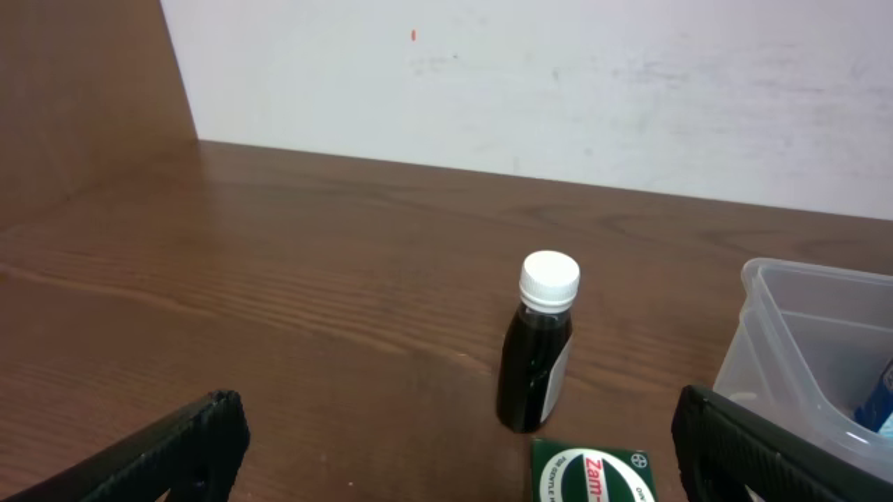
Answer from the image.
If this image were spun half a turn, would the gripper appear right of the dark bottle at x=540, y=328?
yes
To grab the green Zam-Buk box at x=581, y=474, should the gripper move toward the left or right side of the image?
right
If a printed copy of the photo were rotated by 180 degrees twice, where would the green Zam-Buk box at x=581, y=474 be, right or left?
right
